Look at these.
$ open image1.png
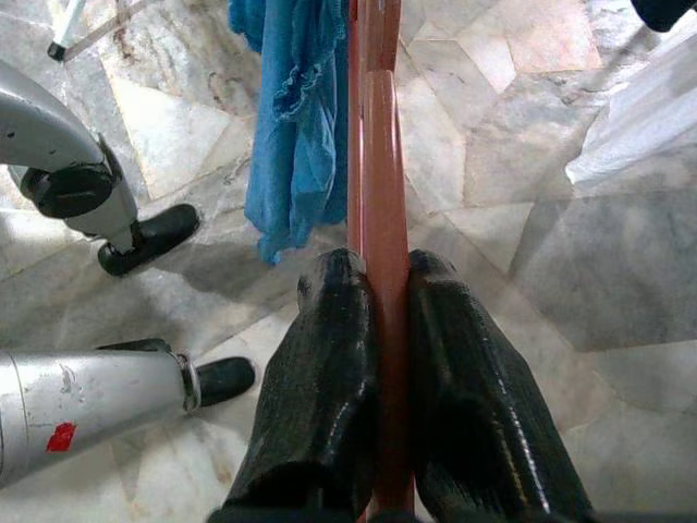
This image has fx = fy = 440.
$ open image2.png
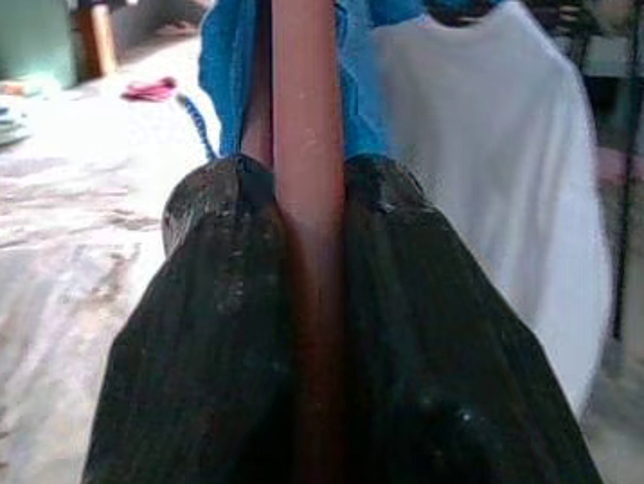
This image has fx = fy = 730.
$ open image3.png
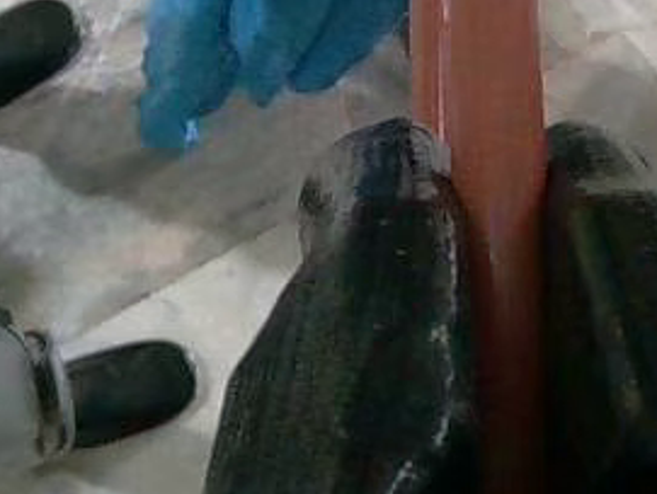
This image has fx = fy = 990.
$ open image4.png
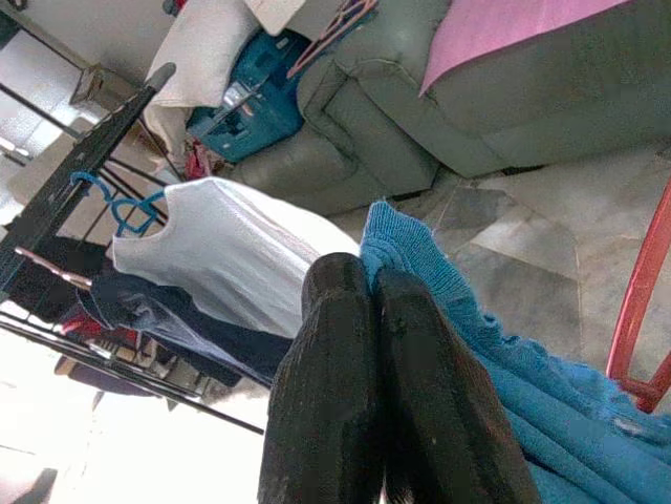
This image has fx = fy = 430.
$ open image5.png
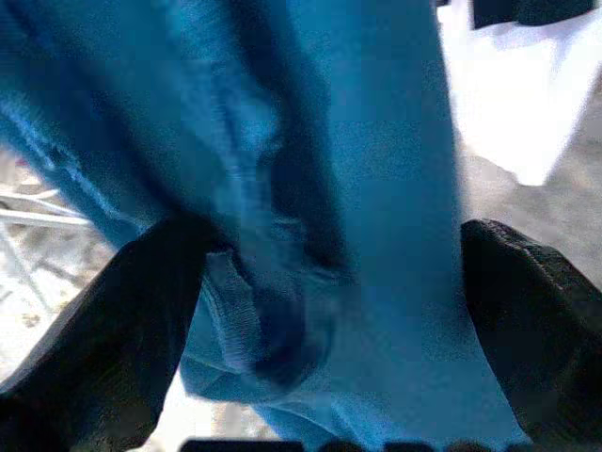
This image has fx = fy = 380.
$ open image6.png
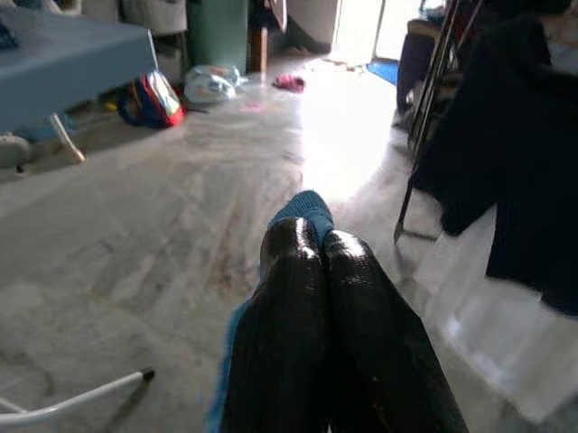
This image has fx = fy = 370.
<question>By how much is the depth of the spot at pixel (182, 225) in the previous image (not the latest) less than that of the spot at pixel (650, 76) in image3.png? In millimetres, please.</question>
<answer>692</answer>
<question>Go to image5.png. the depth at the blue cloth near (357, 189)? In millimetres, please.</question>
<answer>73</answer>
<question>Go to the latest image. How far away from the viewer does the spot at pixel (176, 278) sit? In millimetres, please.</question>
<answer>985</answer>
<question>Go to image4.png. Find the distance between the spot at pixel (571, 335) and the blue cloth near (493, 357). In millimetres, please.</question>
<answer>810</answer>
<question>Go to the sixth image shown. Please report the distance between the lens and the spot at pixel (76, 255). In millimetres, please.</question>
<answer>1019</answer>
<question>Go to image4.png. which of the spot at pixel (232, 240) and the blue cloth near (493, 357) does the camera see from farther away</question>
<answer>spot at pixel (232, 240)</answer>
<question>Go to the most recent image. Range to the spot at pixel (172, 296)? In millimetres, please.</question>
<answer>941</answer>
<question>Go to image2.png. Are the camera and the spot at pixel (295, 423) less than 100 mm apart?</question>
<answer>Yes.</answer>
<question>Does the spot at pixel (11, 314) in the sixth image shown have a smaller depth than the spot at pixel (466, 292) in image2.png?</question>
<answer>No.</answer>
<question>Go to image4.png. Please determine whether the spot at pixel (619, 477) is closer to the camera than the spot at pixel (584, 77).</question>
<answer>Yes.</answer>
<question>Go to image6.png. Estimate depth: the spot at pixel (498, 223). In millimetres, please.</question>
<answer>639</answer>
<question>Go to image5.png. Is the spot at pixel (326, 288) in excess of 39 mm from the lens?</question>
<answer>Yes.</answer>
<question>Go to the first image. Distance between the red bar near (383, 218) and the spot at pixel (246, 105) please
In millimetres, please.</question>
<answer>837</answer>
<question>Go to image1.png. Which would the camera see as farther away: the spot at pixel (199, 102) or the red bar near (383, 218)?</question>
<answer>spot at pixel (199, 102)</answer>
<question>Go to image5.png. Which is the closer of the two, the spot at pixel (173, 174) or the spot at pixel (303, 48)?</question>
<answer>spot at pixel (303, 48)</answer>
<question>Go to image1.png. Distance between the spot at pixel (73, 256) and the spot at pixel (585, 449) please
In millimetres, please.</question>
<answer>926</answer>
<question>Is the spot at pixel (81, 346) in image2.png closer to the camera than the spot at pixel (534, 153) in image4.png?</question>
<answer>No.</answer>
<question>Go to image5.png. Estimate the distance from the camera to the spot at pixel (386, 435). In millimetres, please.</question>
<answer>119</answer>
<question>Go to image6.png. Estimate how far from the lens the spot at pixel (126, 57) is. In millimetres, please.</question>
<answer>388</answer>
